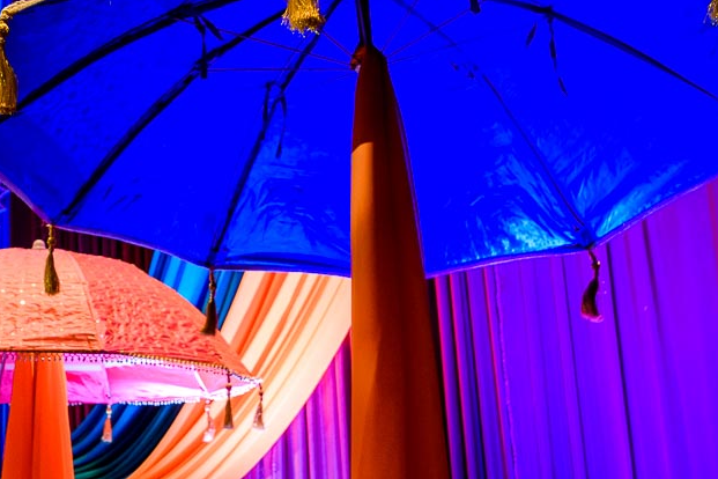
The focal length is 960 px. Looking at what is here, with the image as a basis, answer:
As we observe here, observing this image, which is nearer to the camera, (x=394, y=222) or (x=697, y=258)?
(x=394, y=222)

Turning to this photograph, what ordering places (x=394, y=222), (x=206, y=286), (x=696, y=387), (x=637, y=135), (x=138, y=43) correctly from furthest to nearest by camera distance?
(x=206, y=286) > (x=696, y=387) > (x=637, y=135) > (x=138, y=43) > (x=394, y=222)

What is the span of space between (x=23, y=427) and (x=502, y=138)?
49.3 inches

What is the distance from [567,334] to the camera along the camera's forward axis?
8.35ft

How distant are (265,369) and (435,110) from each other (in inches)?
46.1

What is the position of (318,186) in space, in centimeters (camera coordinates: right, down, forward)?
(-9, -10, 195)

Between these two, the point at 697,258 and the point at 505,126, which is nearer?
the point at 505,126

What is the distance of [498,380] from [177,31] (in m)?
1.42

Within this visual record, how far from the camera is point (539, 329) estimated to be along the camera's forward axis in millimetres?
2603

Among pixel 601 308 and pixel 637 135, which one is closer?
pixel 637 135

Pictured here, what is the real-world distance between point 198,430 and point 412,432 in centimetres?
179

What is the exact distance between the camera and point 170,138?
1796 millimetres

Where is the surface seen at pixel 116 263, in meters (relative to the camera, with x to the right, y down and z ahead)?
(-0.60, 0.06, 2.33)

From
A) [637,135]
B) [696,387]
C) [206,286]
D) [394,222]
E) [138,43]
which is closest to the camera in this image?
[394,222]

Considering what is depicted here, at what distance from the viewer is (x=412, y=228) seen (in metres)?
1.36

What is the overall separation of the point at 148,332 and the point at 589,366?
1.10 m

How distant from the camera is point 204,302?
3.03 metres

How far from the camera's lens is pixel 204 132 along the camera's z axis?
1.82 metres

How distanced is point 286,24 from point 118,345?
737 millimetres

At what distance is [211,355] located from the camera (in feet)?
6.97

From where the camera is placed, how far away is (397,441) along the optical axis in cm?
127

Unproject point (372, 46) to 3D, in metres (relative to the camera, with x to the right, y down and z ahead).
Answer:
(0.01, -0.28, 1.47)

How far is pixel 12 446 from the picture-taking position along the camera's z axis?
7.12 feet
